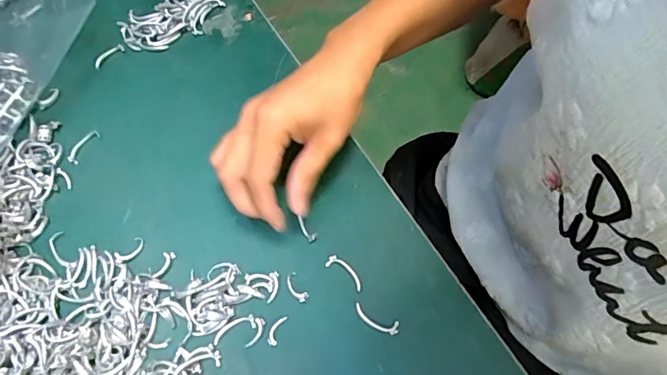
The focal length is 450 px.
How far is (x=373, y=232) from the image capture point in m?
0.320

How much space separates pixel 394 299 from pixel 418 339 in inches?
1.13

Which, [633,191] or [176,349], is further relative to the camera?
[176,349]

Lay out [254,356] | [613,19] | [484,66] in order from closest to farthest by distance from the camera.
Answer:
[613,19] → [254,356] → [484,66]

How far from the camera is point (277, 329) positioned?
0.295m

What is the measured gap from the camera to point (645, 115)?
18.4cm

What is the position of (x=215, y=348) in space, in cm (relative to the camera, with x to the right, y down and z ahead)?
(-7.6, 10.4, 29.3)

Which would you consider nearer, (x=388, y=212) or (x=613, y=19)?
(x=613, y=19)

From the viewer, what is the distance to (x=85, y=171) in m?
0.354

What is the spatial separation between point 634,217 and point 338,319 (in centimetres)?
17.7

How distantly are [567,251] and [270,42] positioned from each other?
11.14 inches

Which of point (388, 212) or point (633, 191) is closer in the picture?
point (633, 191)

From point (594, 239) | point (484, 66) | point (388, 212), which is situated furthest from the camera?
point (484, 66)

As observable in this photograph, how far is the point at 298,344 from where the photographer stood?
0.958ft

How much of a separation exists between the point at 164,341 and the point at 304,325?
9.3cm

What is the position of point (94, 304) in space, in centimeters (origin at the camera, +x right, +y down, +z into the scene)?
(-16.0, 7.9, 30.4)

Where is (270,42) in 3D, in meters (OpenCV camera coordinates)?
(-0.054, -0.126, 0.395)

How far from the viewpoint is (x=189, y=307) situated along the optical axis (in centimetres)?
30.1

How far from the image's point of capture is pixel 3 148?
0.357 meters

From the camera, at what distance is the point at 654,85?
0.179 m

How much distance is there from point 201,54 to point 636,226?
0.343m

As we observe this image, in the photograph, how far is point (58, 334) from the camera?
29.7 cm

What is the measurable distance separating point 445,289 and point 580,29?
0.566 feet
